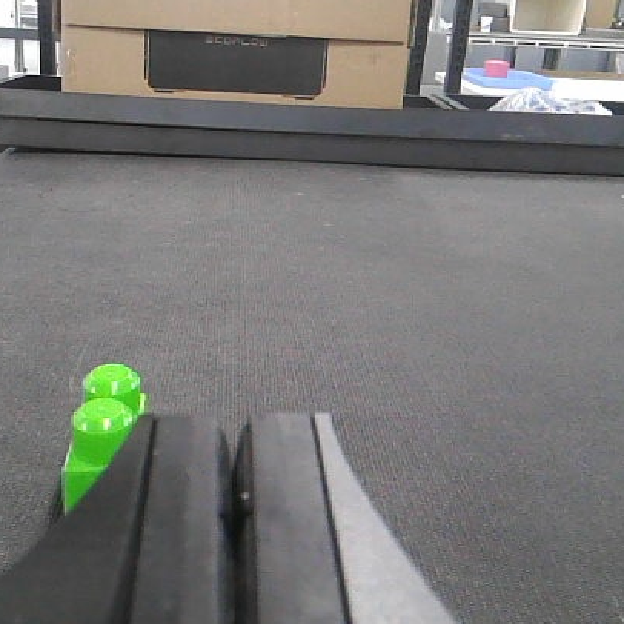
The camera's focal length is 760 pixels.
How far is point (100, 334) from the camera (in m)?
0.515
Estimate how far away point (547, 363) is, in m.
0.501
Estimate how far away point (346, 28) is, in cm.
96.7
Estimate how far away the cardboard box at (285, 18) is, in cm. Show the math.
Actual span: about 45.7 cm
Edges: (58, 7), (411, 25)
Apparent span = sqrt((411 - 58)^2 + (25 - 7)^2) = 353 px
Depth = focal length * actual span / apparent span = 760 * 45.7 / 353 = 98.4 cm
